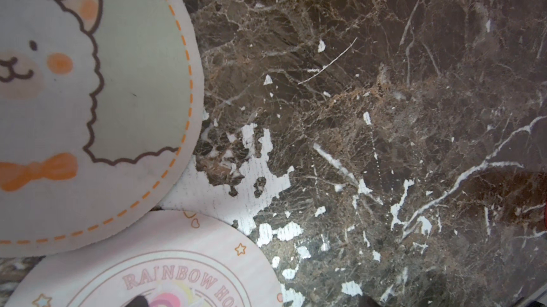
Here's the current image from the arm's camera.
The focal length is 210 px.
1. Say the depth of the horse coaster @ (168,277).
The horse coaster @ (168,277) appears at a camera distance of 141 millimetres.
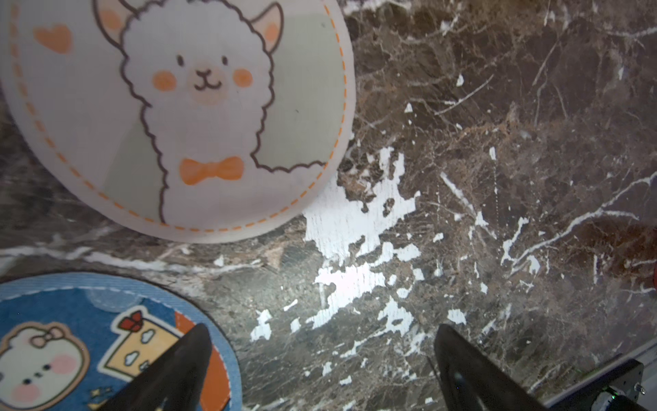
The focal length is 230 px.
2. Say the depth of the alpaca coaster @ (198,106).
The alpaca coaster @ (198,106) appears at a camera distance of 131 millimetres.
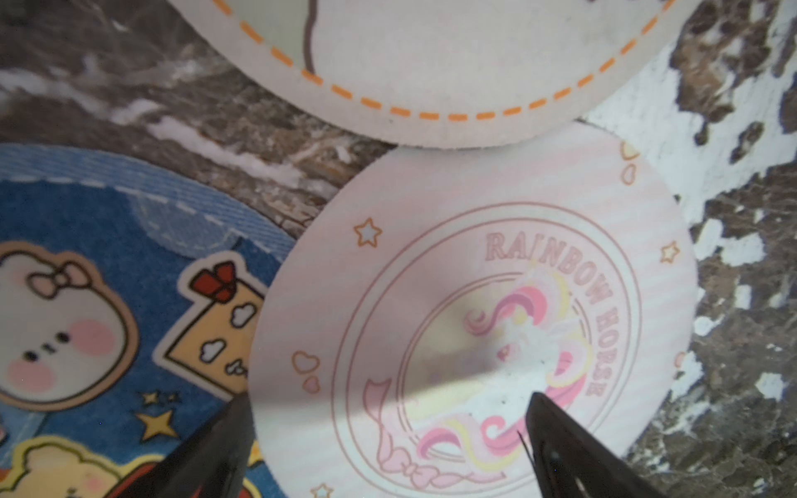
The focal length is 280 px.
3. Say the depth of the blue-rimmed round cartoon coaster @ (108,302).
The blue-rimmed round cartoon coaster @ (108,302) appears at a camera distance of 79 millimetres.
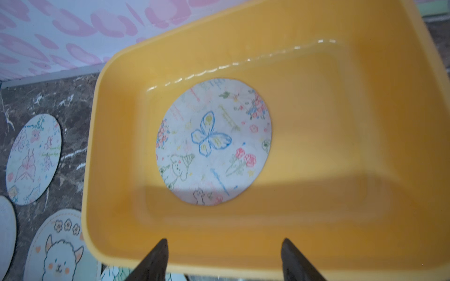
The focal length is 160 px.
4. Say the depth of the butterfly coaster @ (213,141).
The butterfly coaster @ (213,141) appears at a camera distance of 214 millimetres.
